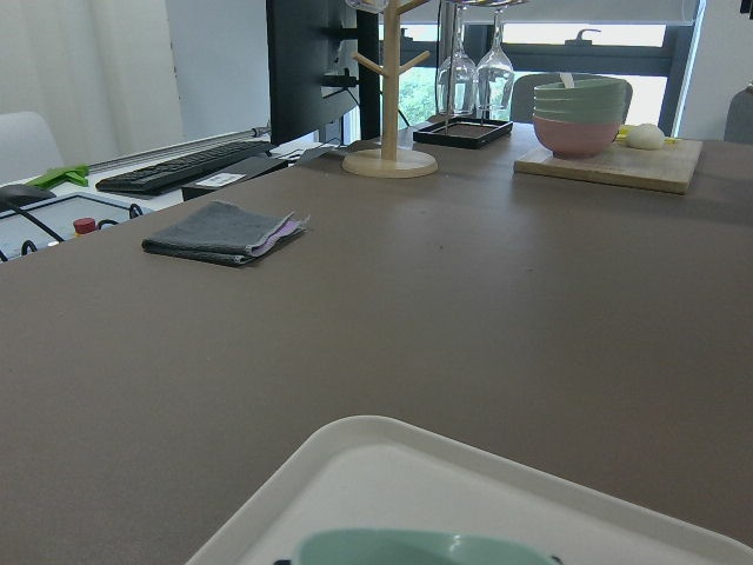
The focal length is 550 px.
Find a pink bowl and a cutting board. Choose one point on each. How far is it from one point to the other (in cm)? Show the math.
Pink bowl: at (568, 140), depth: about 82.0 cm
Cutting board: at (665, 170), depth: about 78.0 cm
Difference across the image: about 13.5 cm
Depth difference = 82.0 - 78.0 = 4.0 cm
Total distance = sqrt(difference across the image^2 + depth difference^2) = sqrt(13.5^2 + 4.0^2) = 14.1 cm
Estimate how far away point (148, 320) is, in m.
0.419
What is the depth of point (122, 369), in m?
0.361
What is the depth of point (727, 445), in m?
0.297
